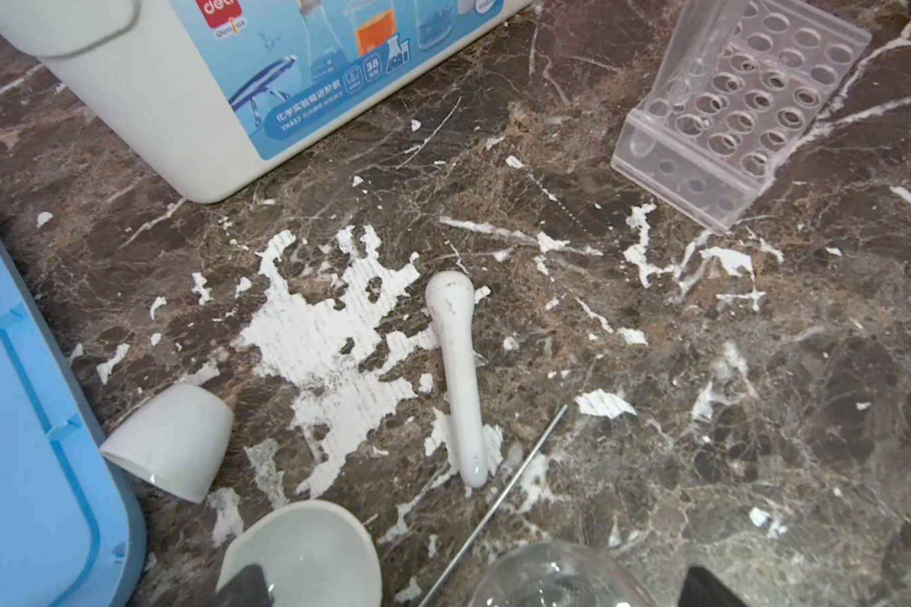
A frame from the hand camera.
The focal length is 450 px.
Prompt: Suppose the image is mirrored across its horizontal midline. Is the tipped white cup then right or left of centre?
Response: left

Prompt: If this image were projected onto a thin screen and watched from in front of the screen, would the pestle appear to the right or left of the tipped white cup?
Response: right

